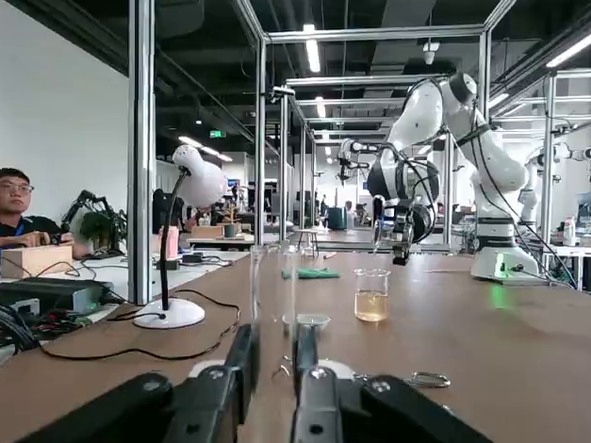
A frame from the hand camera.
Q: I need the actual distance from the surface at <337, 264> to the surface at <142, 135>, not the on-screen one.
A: 955 millimetres
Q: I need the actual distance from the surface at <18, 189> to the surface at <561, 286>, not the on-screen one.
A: 2335 millimetres
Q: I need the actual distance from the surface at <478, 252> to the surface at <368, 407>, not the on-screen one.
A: 1300 millimetres
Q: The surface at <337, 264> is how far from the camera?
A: 1534 millimetres
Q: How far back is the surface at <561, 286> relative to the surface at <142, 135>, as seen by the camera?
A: 284 millimetres
